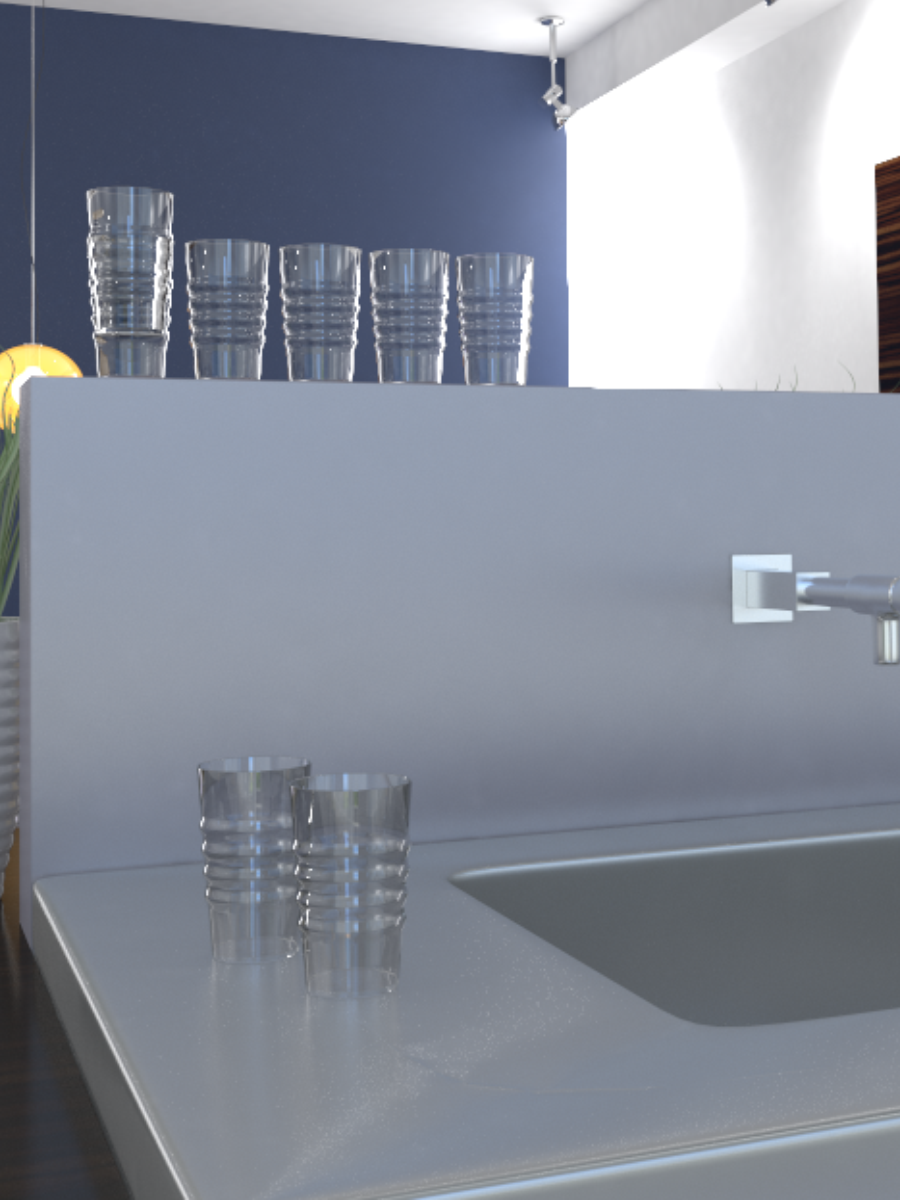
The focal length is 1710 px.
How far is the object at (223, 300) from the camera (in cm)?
145.5
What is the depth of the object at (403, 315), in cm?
151.6
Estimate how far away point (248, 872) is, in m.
1.041
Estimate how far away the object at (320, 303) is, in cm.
148.6
